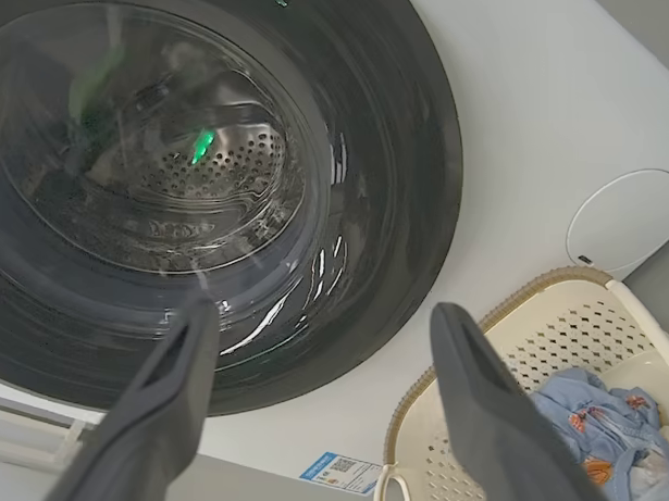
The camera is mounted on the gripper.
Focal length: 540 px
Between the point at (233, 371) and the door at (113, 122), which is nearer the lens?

The nearer one is the door at (113, 122).

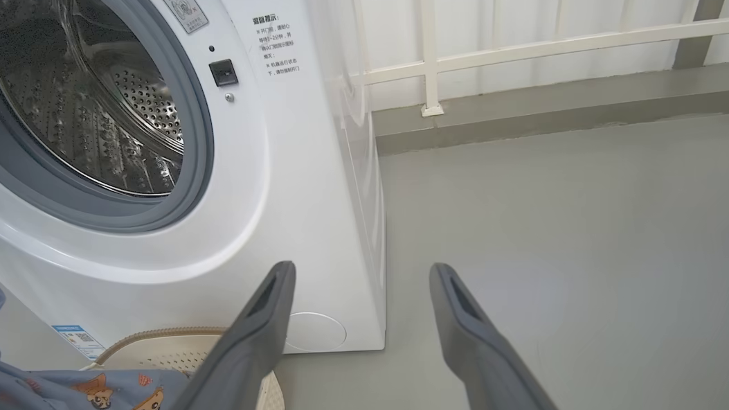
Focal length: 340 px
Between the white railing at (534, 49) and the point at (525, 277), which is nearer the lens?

The nearer one is the point at (525, 277).

